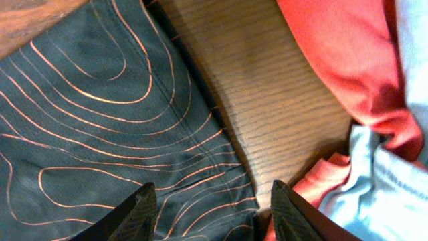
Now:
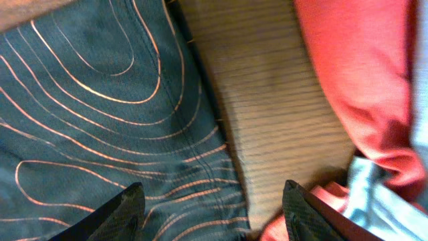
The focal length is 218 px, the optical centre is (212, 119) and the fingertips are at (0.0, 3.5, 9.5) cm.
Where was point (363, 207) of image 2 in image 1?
[367, 173]
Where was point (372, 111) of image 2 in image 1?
[362, 78]
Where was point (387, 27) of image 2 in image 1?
out of view
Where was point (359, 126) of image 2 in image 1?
[350, 94]
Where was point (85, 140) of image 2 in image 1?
[94, 143]
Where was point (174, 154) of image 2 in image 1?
[176, 145]
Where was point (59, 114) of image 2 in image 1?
[68, 123]
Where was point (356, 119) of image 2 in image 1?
[346, 88]
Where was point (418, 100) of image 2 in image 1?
[402, 61]
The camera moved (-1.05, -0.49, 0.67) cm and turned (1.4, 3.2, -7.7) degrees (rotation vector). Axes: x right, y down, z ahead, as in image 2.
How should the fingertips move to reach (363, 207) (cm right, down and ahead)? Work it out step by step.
Match in image 1: (367, 173)
Lens distortion: small
With the camera's turn undone = (367, 173) rotated by (-1.4, -3.2, 7.7) degrees = (342, 196)
Disparity in x = 342 - 363 = -21 px
Pixels from centre = 342 - 212 = 130 px
Depth = (focal length · move right - pixels from centre · move ahead) / disparity = (218 · (-1.05) - 130 · 0.67) / (-21) = (-228.9 - 87.1) / (-21) = -316 / (-21) = 15.0 cm
Right of the camera ≈ 10.6 cm
Down from the camera ≈ 6.1 cm
Offset = (right, down, depth) - fingertips = (10.6, 6.1, 15.0) - (0.0, 3.5, 9.5) = (10.6, 2.6, 5.5) cm
Between the fingers? no
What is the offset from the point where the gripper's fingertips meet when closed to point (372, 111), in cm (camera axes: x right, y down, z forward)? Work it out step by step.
Match in image 1: (362, 78)
Lens distortion: small
With the camera's turn undone = (362, 78) rotated by (-1.4, -3.2, 7.7) degrees = (348, 104)
Disparity in x = 348 - 372 = -24 px
Pixels from centre = 348 - 212 = 136 px
Depth = (focal length · move right - pixels from centre · move ahead) / disparity = (218 · (-1.05) - 136 · 0.67) / (-24) = (-228.9 - 91.12) / (-24) = -320.02 / (-24) = 13.3 cm
Right of the camera = (x - centre x) · depth / focal length = (372 - 212) · 13.3 / 218 = 9.8 cm
Down from the camera = (y - centre y) · depth / focal length = (111 - 119) · 13.3 / 218 = -0.5 cm
Offset = (right, down, depth) - fingertips = (9.8, -0.5, 13.3) - (0.0, 3.5, 9.5) = (9.8, -4.0, 3.8) cm
Between the fingers? no
